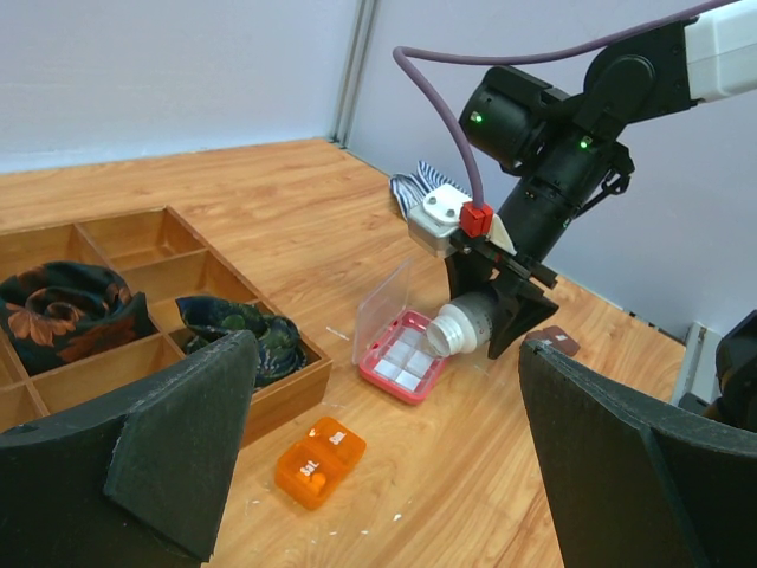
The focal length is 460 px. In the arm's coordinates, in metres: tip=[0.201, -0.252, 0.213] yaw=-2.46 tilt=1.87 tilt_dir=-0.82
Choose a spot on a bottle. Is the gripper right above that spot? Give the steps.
Bottle: at (461, 328)
Spot straight below the gripper: below the picture
Error right in the picture ≈ 0.103 m
Error up in the picture ≈ 0.217 m
Picture right, in the arm's axes = (cos(yaw), sin(yaw)) = (cos(-2.46), sin(-2.46)) = (-0.777, -0.630)
Picture up, in the arm's axes = (-sin(yaw), cos(yaw)) = (0.630, -0.777)
Move = error right × picture right + error up × picture up = 0.103 × (-0.777, -0.630) + 0.217 × (0.630, -0.777) = (0.057, -0.233) m
New position = tip + move = (0.201, -0.252) + (0.057, -0.233) = (0.258, -0.485) m
Length of the move = √(0.057² + (-0.233)²) = 0.240 m
Lined up (within 0.02 m)? 0.240 ≥ 0.02, so no
